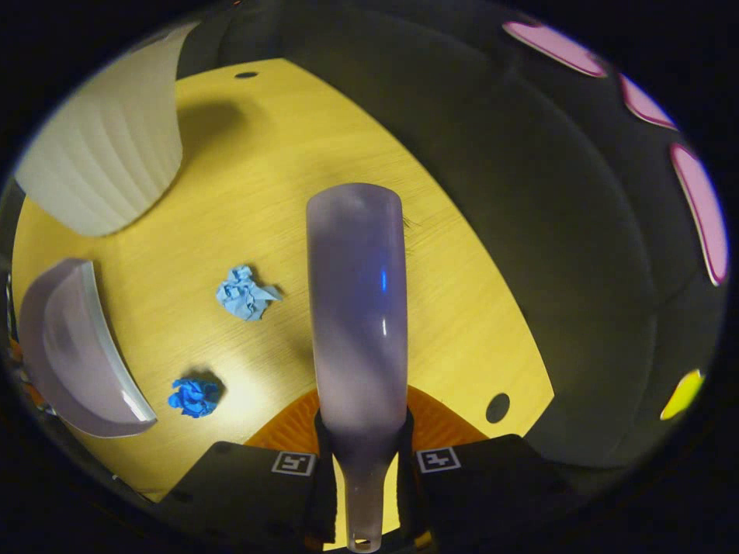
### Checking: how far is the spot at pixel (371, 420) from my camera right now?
8.8 cm

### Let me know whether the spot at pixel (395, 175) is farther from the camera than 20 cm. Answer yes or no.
yes

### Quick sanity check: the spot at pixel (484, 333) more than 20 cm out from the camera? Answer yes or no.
yes

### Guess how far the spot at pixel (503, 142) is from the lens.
20.1 cm

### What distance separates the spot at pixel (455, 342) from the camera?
29.0 cm

